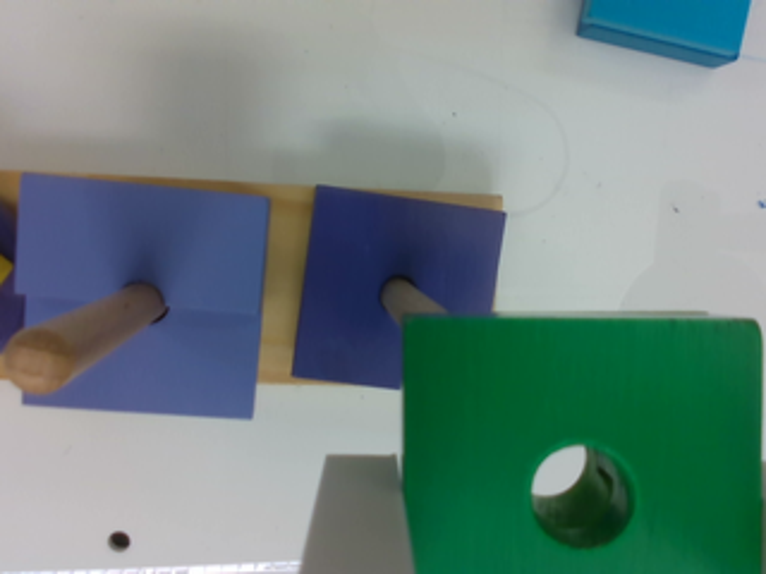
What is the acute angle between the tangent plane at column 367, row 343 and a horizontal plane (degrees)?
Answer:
4
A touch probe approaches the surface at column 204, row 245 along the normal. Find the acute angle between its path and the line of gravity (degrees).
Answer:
1
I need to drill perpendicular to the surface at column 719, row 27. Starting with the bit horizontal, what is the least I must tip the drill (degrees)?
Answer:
84
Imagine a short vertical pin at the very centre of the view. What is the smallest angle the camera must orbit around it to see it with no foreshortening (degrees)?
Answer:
82
